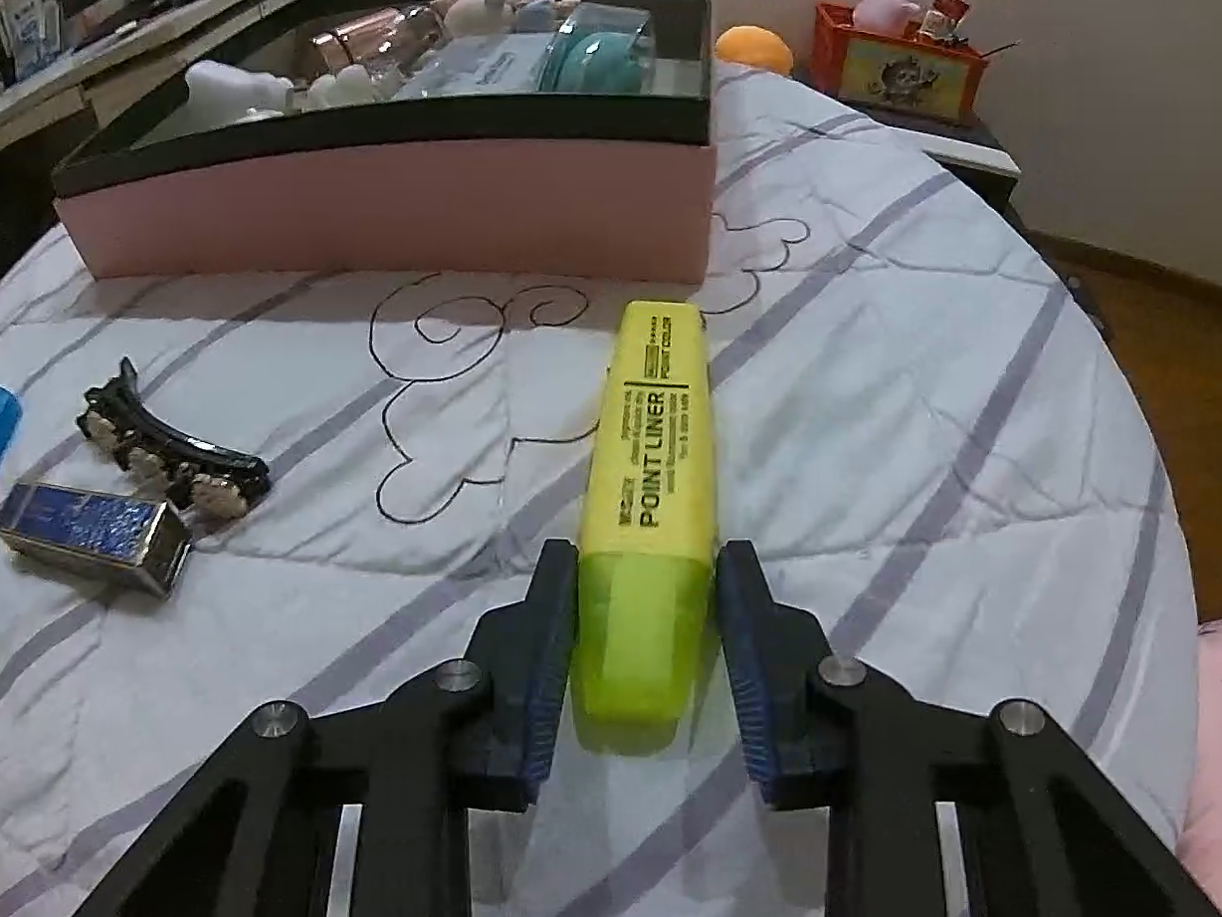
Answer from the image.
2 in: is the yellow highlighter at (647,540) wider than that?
no
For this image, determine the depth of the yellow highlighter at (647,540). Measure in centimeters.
10.8 cm from the camera.
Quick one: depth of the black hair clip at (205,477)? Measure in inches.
The depth is 4.8 in.
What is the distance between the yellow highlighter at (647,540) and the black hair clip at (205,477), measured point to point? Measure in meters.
About 0.108 m.
